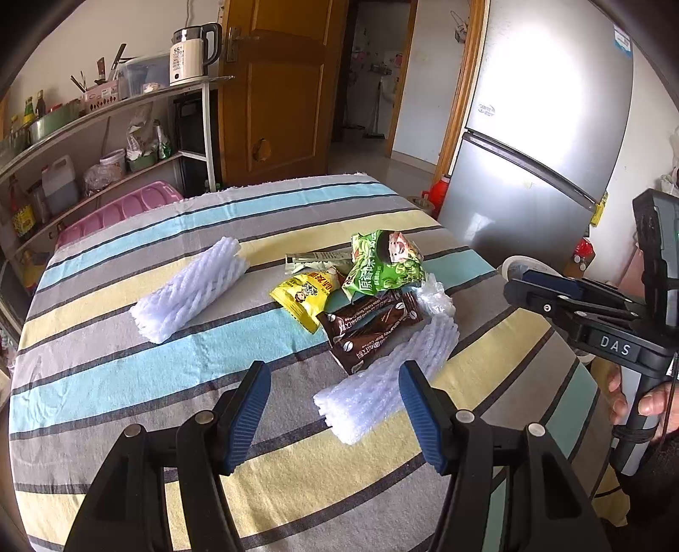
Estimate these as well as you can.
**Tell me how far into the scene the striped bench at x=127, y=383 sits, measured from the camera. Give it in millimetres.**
About 138 millimetres.

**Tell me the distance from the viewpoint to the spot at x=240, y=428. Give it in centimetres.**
About 8 centimetres.

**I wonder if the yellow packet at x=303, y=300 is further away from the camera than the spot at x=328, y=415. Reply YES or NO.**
YES.

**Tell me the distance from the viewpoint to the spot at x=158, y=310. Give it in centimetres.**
About 16 centimetres.

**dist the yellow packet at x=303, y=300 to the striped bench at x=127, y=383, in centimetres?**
About 15 centimetres.

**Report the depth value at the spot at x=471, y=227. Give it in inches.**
About 30 inches.

